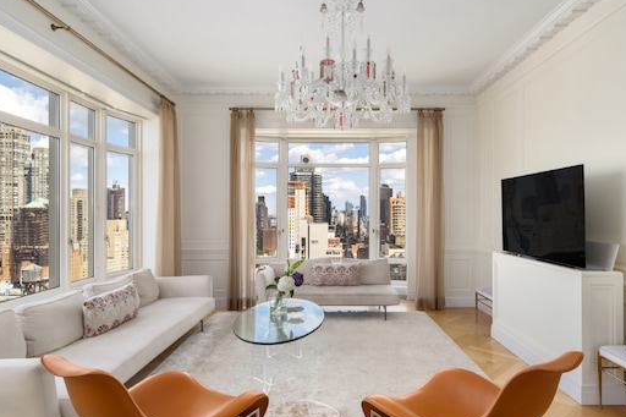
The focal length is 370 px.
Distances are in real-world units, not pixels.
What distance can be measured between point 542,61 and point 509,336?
9.26ft

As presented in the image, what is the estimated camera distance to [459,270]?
5.33 meters

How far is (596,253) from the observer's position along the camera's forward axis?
2.84m

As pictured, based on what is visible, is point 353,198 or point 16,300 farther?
point 353,198

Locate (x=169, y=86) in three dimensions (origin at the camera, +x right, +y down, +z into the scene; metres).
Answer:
(-1.93, -1.64, 5.15)

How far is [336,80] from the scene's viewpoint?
2.62 meters

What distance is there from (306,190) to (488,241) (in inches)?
110

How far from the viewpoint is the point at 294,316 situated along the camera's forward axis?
308 cm

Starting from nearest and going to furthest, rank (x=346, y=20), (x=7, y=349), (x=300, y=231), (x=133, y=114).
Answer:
(x=7, y=349) < (x=346, y=20) < (x=133, y=114) < (x=300, y=231)

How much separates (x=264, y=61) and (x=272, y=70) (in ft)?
0.91

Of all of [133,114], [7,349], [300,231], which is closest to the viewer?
[7,349]

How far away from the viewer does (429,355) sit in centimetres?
340

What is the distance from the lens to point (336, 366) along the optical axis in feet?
10.4

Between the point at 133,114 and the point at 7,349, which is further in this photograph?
the point at 133,114

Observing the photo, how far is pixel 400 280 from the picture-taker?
582 centimetres

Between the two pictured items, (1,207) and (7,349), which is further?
(1,207)

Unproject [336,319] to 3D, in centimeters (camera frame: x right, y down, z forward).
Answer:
(31, 141, 461)

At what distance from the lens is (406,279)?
5.77 m

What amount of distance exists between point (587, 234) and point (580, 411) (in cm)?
143

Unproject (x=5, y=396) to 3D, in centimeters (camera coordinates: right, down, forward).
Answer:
(-153, 94, 187)

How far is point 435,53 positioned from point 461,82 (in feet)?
3.68

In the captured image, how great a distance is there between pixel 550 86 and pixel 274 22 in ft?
9.09

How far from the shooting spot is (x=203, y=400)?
199 cm
